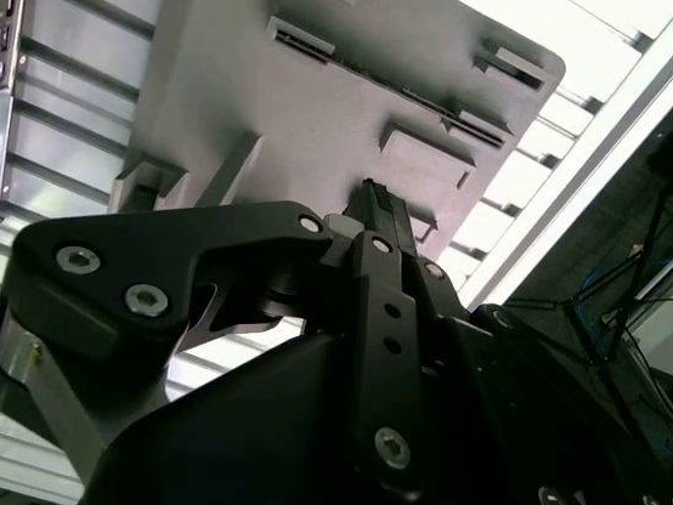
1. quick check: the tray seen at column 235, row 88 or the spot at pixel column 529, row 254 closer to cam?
the tray seen at column 235, row 88
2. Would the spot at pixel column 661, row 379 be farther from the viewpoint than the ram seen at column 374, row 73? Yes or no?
yes
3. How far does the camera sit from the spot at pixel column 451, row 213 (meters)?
approximately 0.316m
